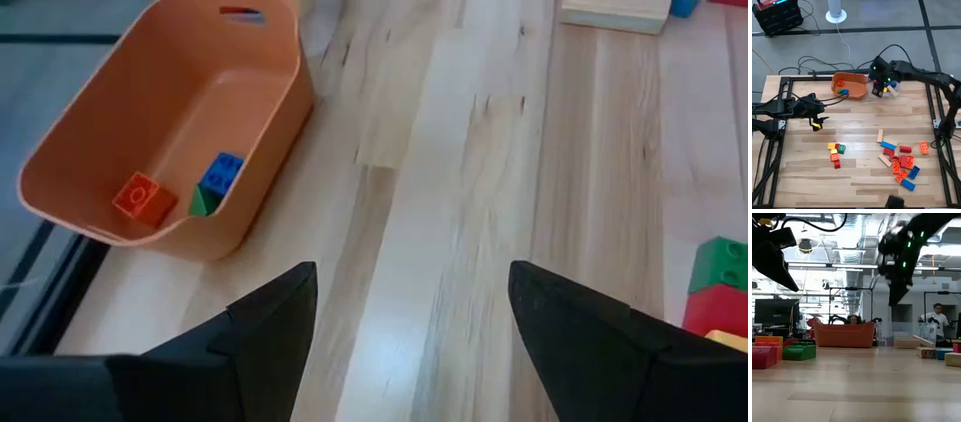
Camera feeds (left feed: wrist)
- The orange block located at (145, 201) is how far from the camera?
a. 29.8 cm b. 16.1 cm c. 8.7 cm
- a
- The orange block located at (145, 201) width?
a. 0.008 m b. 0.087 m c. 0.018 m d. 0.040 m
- d
